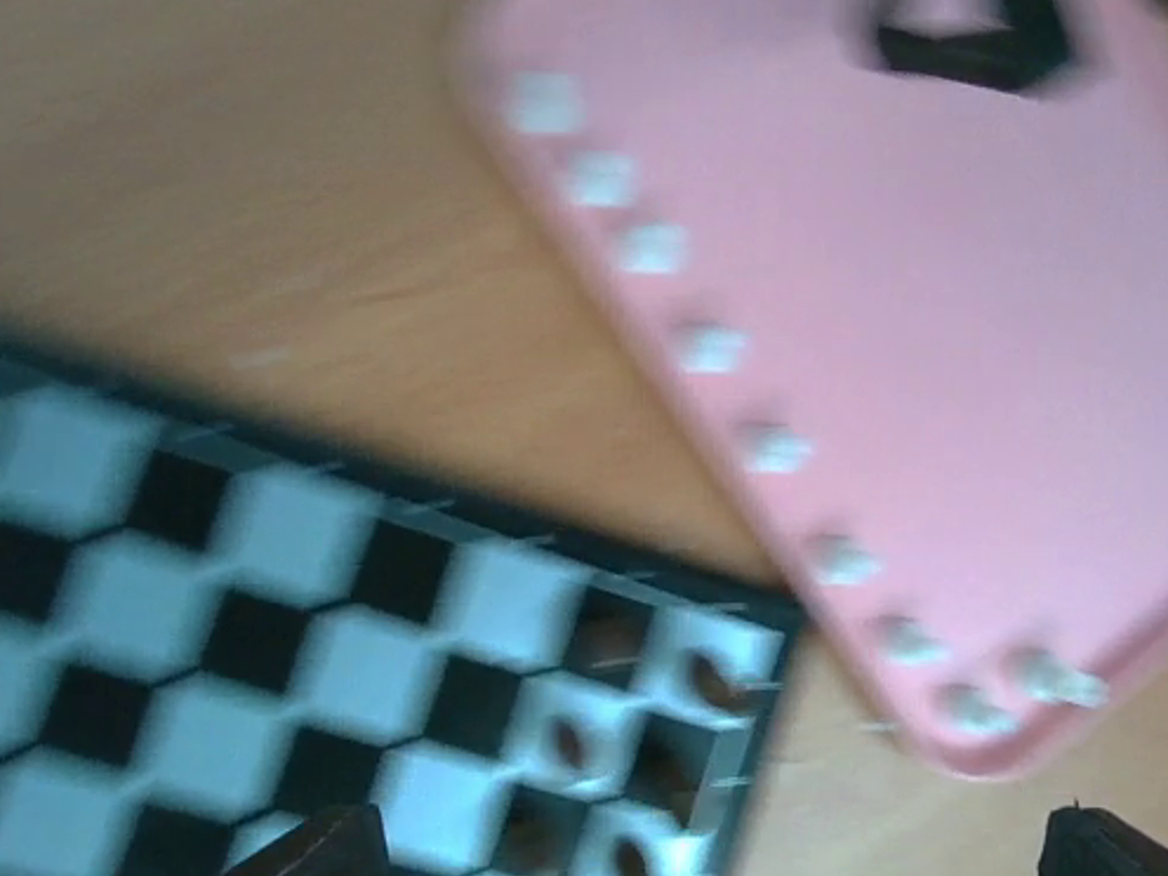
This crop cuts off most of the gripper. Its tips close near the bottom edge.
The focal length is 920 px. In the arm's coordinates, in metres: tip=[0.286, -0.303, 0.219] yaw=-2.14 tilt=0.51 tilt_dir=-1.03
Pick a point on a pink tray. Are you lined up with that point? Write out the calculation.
Pink tray: pixel (1004, 363)
Going straight down, the gripper lands at: (567, 657)
Error right in the picture ≈ 0.156 m
Error up in the picture ≈ 0.098 m
Picture right, in the arm's axes = (cos(yaw), sin(yaw)) = (cos(-2.14), sin(-2.14)) = (-0.539, -0.842)
Picture up, in the arm's axes = (-sin(yaw), cos(yaw)) = (0.842, -0.539)
Move = error right × picture right + error up × picture up = 0.156 × (-0.539, -0.842) + 0.098 × (0.842, -0.539) = (-0.002, -0.184) m
Goal = tip + move = (0.286, -0.303) + (-0.002, -0.184) = (0.284, -0.487) m
Length of the move = √((-0.002)² + (-0.184)²) = 0.184 m
Lined up (within 0.02 m)? 0.184 ≥ 0.02, so no
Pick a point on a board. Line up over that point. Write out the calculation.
Board: pixel (239, 627)
Going straight down, the gripper lands at: (567, 657)
Error right in the picture ≈ -0.092 m
Error up in the picture ≈ 0.011 m
Picture right, in the arm's axes = (cos(yaw), sin(yaw)) = (cos(-2.14), sin(-2.14)) = (-0.539, -0.842)
Picture up, in the arm's axes = (-sin(yaw), cos(yaw)) = (0.842, -0.539)
Move = error right × picture right + error up × picture up = -0.092 × (-0.539, -0.842) + 0.011 × (0.842, -0.539) = (0.059, 0.072) m
Goal = tip + move = (0.286, -0.303) + (0.059, 0.072) = (0.345, -0.231) m
Length of the move = √(0.059² + 0.072²) = 0.093 m
Lined up already (within 0.02 m)? 0.093 ≥ 0.02, so no
